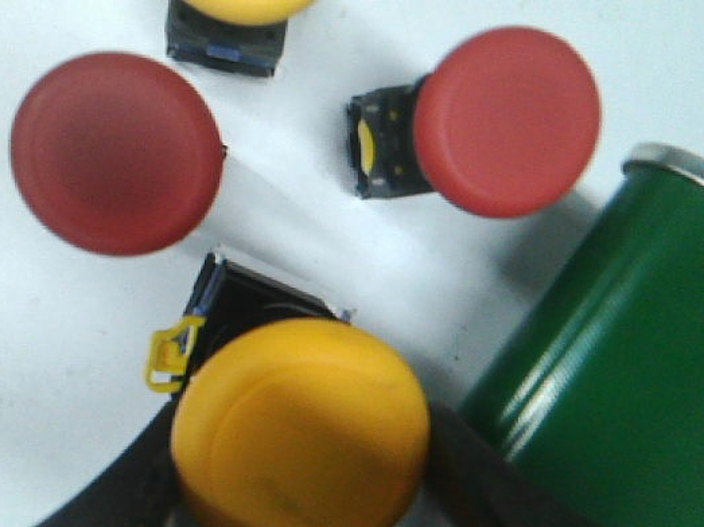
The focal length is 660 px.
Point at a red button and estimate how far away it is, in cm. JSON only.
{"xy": [117, 151], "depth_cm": 12.2}
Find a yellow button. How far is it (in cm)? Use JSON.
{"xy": [300, 444], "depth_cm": 9.4}
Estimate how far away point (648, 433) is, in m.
0.15
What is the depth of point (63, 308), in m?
0.20
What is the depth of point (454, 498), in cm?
8.2
